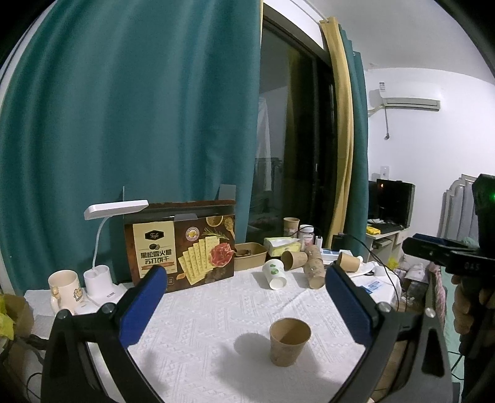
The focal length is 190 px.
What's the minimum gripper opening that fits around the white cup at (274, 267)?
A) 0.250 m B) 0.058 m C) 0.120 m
B) 0.058 m

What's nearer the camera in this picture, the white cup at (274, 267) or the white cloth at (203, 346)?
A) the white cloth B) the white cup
A) the white cloth

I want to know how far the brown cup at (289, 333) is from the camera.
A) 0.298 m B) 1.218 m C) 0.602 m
A) 0.298 m

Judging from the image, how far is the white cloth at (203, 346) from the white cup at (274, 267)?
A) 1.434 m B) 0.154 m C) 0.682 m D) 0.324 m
D) 0.324 m

